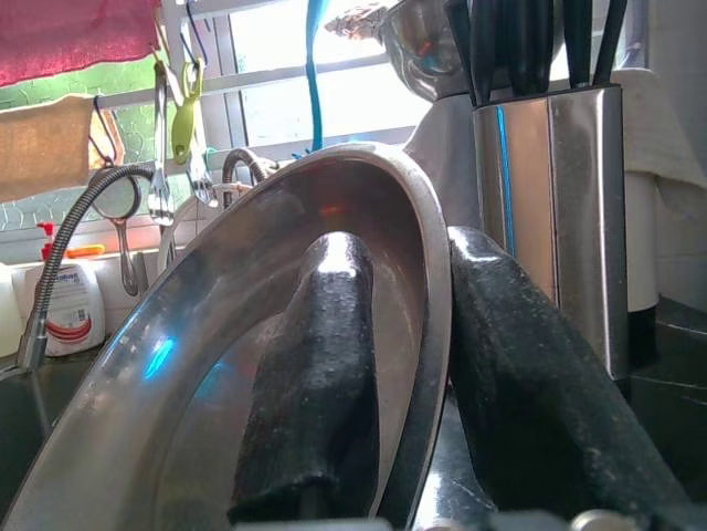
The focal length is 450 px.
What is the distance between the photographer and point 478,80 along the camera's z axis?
0.34 metres

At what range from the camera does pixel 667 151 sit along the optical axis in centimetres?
40.0

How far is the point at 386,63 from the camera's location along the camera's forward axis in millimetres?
539

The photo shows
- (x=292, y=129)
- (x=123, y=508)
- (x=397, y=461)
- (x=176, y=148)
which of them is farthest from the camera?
(x=292, y=129)

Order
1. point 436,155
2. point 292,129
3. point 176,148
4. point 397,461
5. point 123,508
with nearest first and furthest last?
point 397,461 → point 123,508 → point 436,155 → point 176,148 → point 292,129

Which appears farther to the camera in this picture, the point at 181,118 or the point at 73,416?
the point at 181,118

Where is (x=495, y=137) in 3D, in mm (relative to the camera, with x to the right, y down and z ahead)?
(110, -92, 336)

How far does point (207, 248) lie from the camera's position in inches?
8.81

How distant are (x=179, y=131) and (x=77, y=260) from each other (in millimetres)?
259

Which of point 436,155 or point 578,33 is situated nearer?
point 578,33

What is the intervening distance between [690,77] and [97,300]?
82.2 centimetres

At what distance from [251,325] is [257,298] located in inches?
0.55

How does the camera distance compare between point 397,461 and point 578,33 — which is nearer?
point 397,461

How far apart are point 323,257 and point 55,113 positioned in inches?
28.40

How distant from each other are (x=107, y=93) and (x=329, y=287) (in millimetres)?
759

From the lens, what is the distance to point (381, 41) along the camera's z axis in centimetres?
46.4

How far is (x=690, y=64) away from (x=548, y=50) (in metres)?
0.29

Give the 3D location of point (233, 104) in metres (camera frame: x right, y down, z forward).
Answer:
(-0.180, -0.234, 0.671)

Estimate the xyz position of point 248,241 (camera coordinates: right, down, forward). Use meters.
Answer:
(-0.051, -0.008, 0.219)

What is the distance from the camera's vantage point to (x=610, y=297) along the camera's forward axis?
325 millimetres

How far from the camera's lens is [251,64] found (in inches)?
25.78

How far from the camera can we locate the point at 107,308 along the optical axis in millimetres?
646

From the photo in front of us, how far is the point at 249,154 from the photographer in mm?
480
